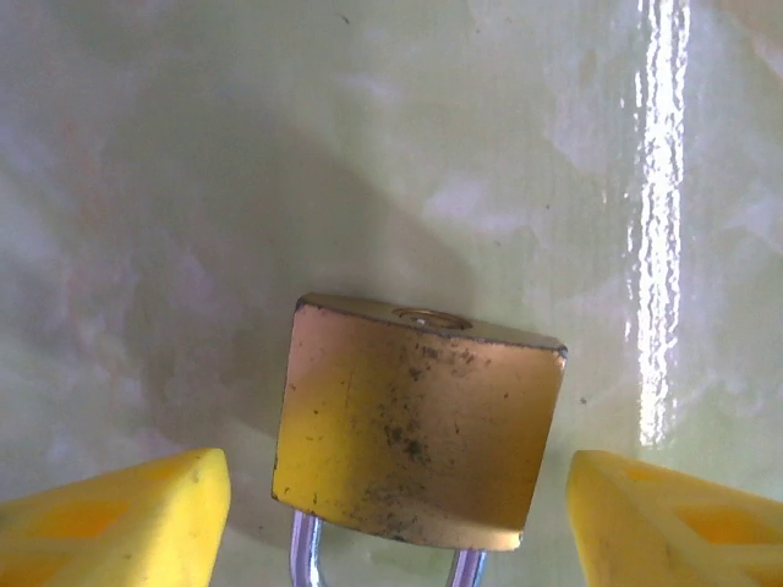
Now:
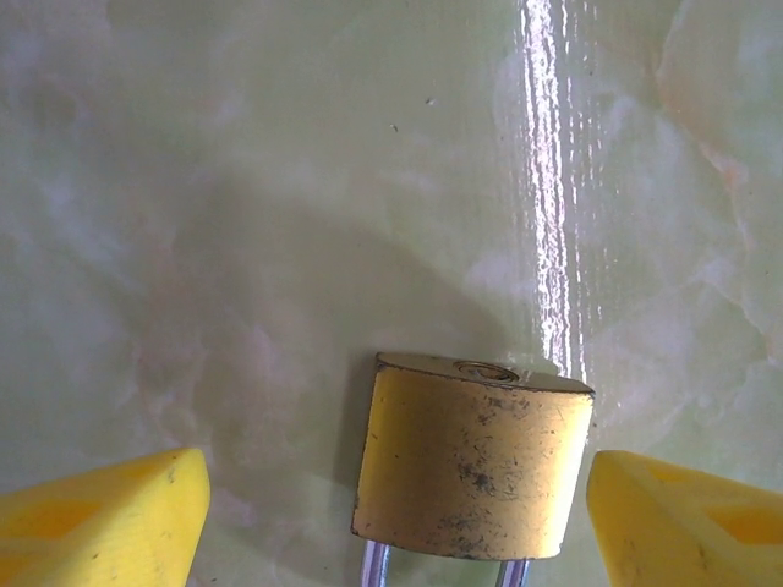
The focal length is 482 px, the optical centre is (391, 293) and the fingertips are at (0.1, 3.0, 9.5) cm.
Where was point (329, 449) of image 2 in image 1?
[265, 397]
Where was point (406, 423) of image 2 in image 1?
[326, 372]
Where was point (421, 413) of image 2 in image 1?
[343, 363]
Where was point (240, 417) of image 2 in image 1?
[171, 352]
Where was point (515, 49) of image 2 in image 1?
out of view
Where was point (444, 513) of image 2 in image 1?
[369, 483]
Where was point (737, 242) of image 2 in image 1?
out of view
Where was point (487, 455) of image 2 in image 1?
[420, 418]
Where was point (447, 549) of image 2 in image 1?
[373, 527]
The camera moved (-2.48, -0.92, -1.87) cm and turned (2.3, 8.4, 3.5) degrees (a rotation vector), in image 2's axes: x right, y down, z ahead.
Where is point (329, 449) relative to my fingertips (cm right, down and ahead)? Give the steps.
Match in image 1: (265, 397)
Lens distortion: small
Corrected for the turn = (265, 397) rotated by (-2.3, -8.4, -3.5) degrees = (192, 434)
Parallax in x = 192 − 329 = -137 px
Pixels from centre = 192 − 391 = -199 px
Depth = (focal length × move right − pixels from centre × move ahead) ÷ parallax = (482 × (-2.48) − (-199) × (-1.87)) ÷ (-137) = (-1195.36 − 372.13) ÷ (-137) = -1567.49 ÷ (-137) = 11.4 cm
Right of the camera = (x − centre x) × depth ÷ focal length = (329 − 391) × 11.4 ÷ 482 = -1.5 cm
Down from the camera = (y − centre y) × depth ÷ focal length = (449 − 293) × 11.4 ÷ 482 = 3.7 cm
Offset = (right, down, depth) − fingertips = (-1.5, 3.7, 11.4) − (0.1, 3.0, 9.5) = (-1.6, 0.7, 1.9) cm
Between the fingers? maybe
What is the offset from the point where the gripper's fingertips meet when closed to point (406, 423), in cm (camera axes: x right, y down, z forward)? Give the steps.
Match in image 1: (326, 372)
Lens distortion: small
Corrected for the turn = (326, 372) rotated by (-2.3, -8.4, -3.5) degrees = (257, 401)
Parallax in x = 257 − 406 = -149 px
Pixels from centre = 257 − 391 = -134 px
Depth = (focal length × move right − pixels from centre × move ahead) ÷ parallax = (482 × (-2.48) − (-134) × (-1.87)) ÷ (-149) = (-1195.36 − 250.58) ÷ (-149) = -1445.94 ÷ (-149) = 9.7 cm
Right of the camera = (x − centre x) × depth ÷ focal length = (406 − 391) × 9.7 ÷ 482 = 0.3 cm
Down from the camera = (y − centre y) × depth ÷ focal length = (423 − 293) × 9.7 ÷ 482 = 2.6 cm
Offset = (right, down, depth) − fingertips = (0.3, 2.6, 9.7) − (0.1, 3.0, 9.5) = (0.2, -0.4, 0.2) cm
Between the fingers? yes
